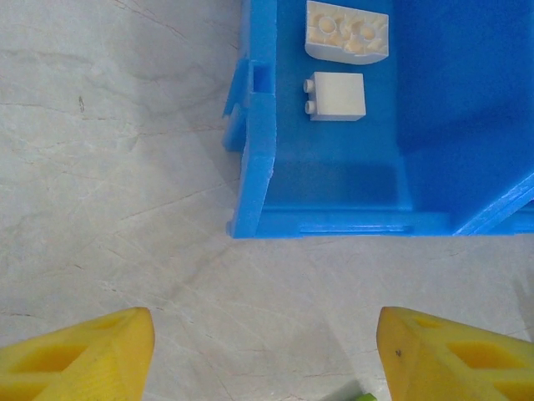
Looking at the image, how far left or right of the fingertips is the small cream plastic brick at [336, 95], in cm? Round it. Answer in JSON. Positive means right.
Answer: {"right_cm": 5}
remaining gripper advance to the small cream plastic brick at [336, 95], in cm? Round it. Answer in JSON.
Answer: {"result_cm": 18}
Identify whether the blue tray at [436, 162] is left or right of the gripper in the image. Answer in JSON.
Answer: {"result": "right"}
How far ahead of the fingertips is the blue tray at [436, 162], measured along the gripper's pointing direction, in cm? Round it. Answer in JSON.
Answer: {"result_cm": 14}
